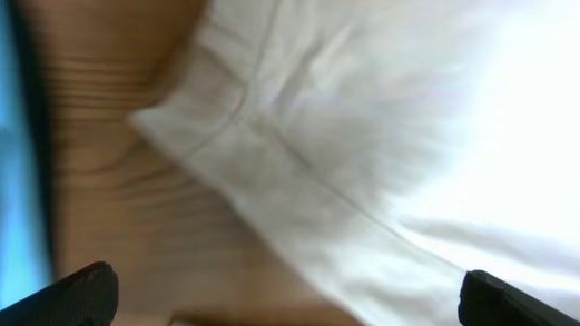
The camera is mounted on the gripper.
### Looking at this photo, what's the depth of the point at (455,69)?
around 0.154 m

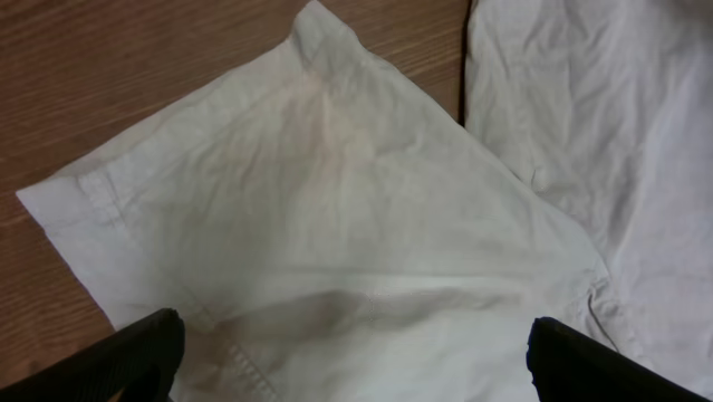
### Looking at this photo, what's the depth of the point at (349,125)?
around 0.283 m

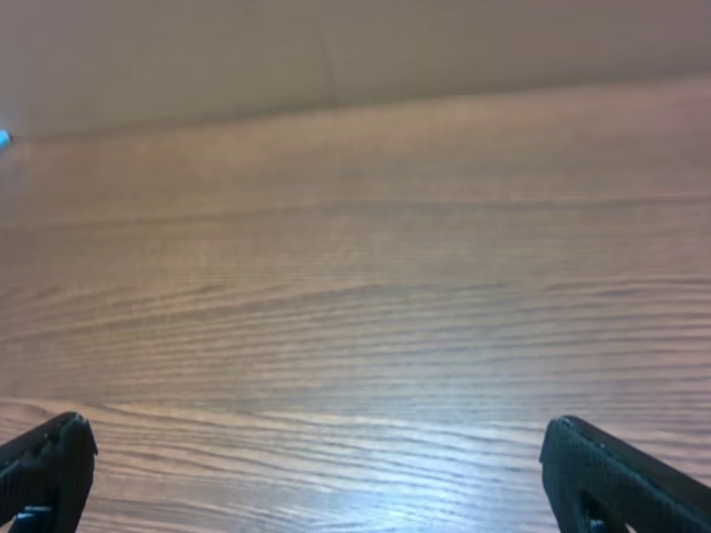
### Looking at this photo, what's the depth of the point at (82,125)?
around 0.632 m

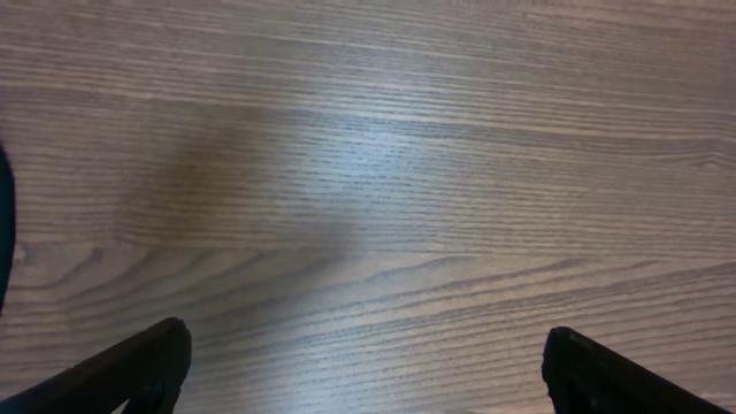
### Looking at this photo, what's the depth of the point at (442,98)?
around 0.254 m

